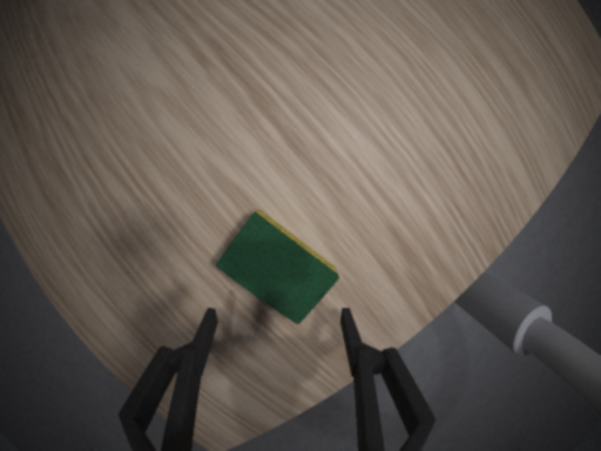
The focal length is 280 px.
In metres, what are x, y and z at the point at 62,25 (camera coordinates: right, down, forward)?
(-0.361, -0.304, 0.245)

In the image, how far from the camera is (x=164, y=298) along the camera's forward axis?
0.312m

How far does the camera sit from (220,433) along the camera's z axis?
1.153 feet

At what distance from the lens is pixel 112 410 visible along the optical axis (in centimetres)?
115.6

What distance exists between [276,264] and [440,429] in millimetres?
1688

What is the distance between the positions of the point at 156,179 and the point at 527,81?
0.504m

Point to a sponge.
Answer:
(277,267)

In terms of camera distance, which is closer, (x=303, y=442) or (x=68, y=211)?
(x=68, y=211)

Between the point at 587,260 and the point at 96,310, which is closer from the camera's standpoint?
the point at 96,310

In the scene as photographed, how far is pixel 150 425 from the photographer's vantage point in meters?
1.168

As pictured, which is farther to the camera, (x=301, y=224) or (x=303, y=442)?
(x=303, y=442)

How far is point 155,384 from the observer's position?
0.110m

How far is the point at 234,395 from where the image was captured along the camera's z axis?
0.337m

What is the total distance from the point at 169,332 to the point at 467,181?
41.3 cm

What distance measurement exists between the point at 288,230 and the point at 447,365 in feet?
4.192

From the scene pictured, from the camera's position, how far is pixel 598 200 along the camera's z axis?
3.297 feet

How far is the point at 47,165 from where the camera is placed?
0.920 feet

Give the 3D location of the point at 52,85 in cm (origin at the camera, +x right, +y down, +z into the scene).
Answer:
(-35.6, -20.1, 26.1)
